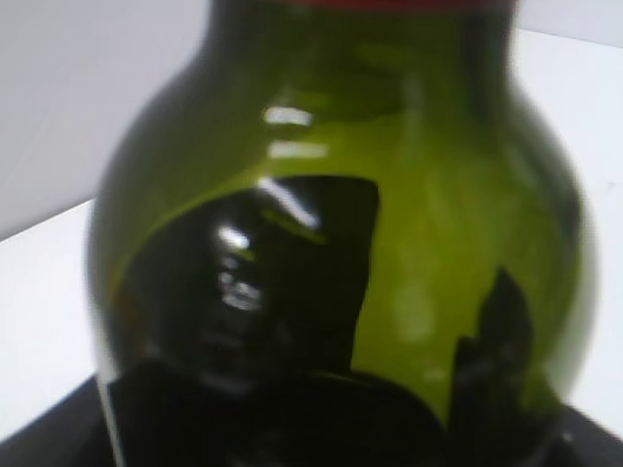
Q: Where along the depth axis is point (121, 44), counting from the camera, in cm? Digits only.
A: 33.3
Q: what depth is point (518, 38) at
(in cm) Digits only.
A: 64.4
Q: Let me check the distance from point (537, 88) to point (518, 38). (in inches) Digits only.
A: 6.1
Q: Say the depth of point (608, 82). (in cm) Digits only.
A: 53.7
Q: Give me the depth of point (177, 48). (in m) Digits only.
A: 0.367
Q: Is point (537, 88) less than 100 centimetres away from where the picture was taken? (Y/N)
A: Y.
